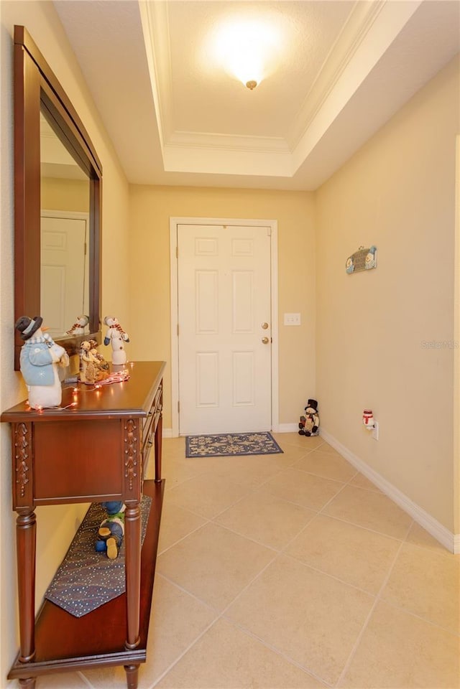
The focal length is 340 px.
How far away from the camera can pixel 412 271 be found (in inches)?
77.9

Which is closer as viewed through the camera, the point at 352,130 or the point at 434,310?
the point at 434,310

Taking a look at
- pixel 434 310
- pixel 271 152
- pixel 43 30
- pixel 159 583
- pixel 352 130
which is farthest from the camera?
pixel 271 152

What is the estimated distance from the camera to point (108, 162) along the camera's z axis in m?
2.33

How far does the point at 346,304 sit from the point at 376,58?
62.3 inches

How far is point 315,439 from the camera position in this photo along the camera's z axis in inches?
130

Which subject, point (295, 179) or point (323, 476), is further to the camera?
point (295, 179)

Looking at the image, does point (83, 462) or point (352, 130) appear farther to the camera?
point (352, 130)

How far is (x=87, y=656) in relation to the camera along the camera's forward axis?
3.34 ft

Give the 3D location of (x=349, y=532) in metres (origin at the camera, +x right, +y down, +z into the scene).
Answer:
(0.65, 1.02, 1.85)

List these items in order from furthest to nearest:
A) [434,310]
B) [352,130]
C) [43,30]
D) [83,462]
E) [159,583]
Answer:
[352,130], [434,310], [159,583], [43,30], [83,462]

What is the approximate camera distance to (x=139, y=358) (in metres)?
3.29

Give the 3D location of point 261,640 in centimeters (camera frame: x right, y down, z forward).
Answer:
(11, 105, 122)

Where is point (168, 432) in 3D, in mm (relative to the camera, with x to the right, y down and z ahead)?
(-602, 863, 3369)

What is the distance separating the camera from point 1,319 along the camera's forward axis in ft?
3.18

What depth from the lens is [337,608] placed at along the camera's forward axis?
136cm

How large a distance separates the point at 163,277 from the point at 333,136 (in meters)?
1.82

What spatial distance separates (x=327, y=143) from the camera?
2482 millimetres

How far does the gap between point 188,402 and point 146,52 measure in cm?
264

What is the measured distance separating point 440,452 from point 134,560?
1.57 m

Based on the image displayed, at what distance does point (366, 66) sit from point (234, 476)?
8.62 feet

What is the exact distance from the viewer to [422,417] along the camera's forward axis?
1.92 m

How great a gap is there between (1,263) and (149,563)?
1.27m
